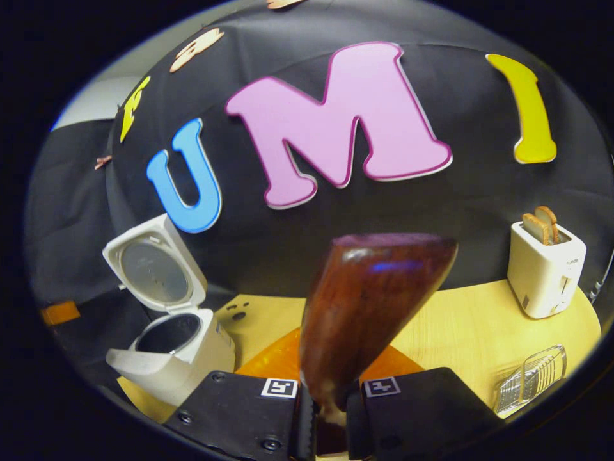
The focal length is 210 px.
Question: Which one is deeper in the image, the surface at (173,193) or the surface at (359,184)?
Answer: surface at (173,193)

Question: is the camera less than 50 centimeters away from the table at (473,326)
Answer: Yes

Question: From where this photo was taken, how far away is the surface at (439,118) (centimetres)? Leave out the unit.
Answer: 23.5

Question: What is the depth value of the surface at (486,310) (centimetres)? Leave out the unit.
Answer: 27.8

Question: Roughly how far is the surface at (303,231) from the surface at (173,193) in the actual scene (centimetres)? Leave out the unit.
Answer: 40.2

